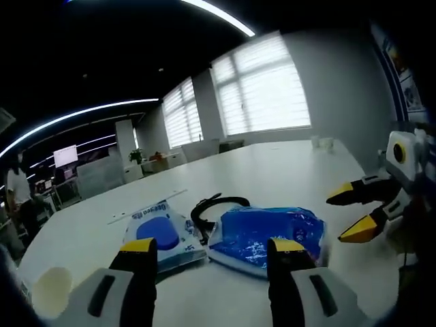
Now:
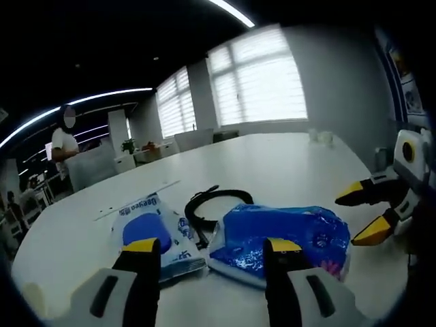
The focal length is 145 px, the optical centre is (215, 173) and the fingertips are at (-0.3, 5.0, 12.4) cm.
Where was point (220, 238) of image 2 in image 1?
[219, 234]
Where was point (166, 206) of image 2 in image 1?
[175, 211]
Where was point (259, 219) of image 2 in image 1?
[251, 217]
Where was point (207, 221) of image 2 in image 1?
[209, 223]
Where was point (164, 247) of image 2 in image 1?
[171, 244]
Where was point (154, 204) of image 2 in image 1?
[164, 209]
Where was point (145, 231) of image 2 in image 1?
[156, 231]
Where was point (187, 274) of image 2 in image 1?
[191, 262]
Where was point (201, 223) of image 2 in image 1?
[205, 225]
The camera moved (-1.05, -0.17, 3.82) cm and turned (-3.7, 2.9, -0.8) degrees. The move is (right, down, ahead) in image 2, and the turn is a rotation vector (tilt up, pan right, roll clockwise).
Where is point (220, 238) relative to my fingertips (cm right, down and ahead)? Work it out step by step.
Same point in image 1: (219, 234)
Lens distortion: small
Without the rotation = (219, 234) rotated by (3.7, -2.9, 0.8) degrees = (211, 223)
Parallax in y = 223 - 238 = -15 px
Pixels from centre = 223 - 173 = 50 px
Depth = (focal length * move down - pixels from centre * move ahead) / parallax = (145 * (-0.17) - 50 * 3.82) / (-15) = (-24.65 - 191) / (-15) = -215.65 / (-15) = 14.4 cm
Right of the camera: about 0.6 cm
Down from the camera: about 6.9 cm
From the fingertips = (right, down, depth) - fingertips = (0.6, 6.9, 14.4) - (-0.3, 5.0, 12.4) = (0.9, 1.9, 2.0) cm
Between the fingers? no
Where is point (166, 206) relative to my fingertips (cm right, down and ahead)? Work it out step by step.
Same point in image 1: (175, 211)
Lens distortion: small
Without the rotation = (175, 211) rotated by (3.7, -2.9, 0.8) degrees = (167, 201)
Parallax in y = 201 - 206 = -5 px, too small to triangulate
Estimated depth: about 26.8 cm
Right of the camera: about -9.6 cm
Down from the camera: about 6.6 cm
From the fingertips = (right, down, depth) - fingertips = (-9.6, 6.6, 26.8) - (-0.3, 5.0, 12.4) = (-9.3, 1.6, 14.4) cm
Between the fingers? no
